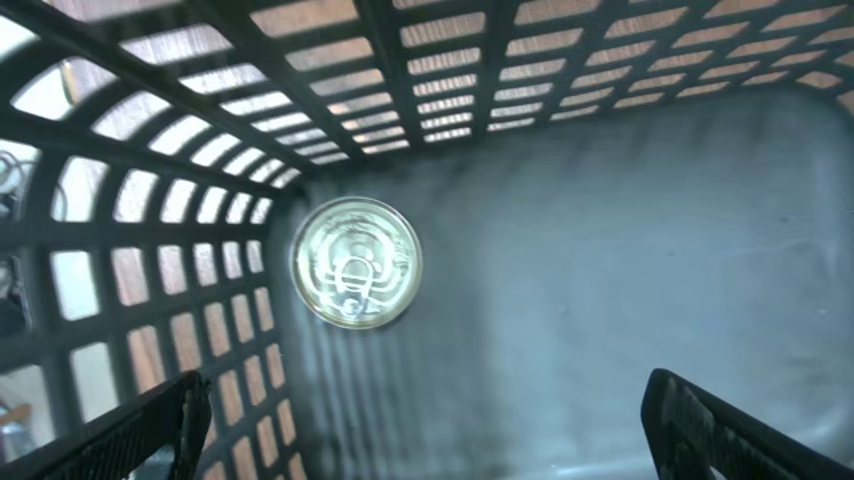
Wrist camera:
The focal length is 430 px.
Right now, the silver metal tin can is 16.6 cm from the gripper tips.
